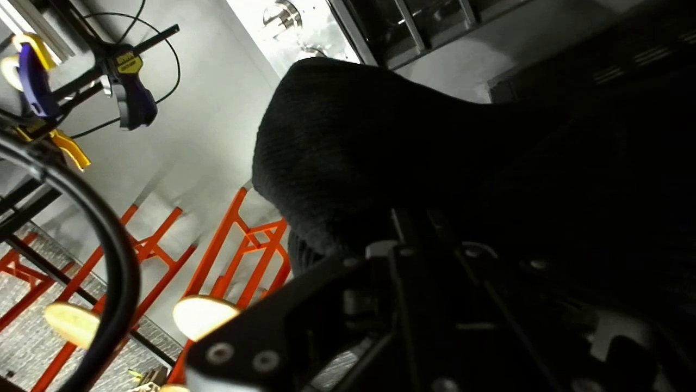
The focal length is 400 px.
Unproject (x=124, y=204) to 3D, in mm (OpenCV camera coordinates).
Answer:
(-1244, 50, 2217)

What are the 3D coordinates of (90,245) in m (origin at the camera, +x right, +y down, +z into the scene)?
(-1.642, 0.314, 2.544)

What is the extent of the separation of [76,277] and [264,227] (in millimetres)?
890

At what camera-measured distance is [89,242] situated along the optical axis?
252.2cm

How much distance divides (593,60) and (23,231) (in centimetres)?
319.6

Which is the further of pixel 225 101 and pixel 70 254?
pixel 70 254

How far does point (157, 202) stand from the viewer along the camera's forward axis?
84.54 inches

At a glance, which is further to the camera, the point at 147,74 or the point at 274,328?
the point at 147,74

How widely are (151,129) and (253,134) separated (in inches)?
19.83

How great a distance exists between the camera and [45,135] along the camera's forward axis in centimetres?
66.2

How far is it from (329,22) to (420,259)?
43.0cm

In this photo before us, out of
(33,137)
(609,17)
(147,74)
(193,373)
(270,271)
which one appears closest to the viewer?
(193,373)

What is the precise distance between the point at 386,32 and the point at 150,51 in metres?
1.465

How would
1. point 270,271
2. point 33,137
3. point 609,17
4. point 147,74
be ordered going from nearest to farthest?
point 609,17 < point 33,137 < point 147,74 < point 270,271

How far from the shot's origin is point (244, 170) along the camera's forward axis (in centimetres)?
191.3

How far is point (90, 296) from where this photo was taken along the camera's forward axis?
2518 millimetres

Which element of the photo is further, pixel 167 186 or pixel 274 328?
pixel 167 186

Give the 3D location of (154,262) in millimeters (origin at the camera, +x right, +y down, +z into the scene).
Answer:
(-1200, 409, 2468)

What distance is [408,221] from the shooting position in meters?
0.151

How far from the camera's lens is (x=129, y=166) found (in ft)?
6.660

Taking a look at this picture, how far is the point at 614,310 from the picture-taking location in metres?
0.101

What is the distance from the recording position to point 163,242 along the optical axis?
2.351 m

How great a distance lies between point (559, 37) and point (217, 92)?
1.459m
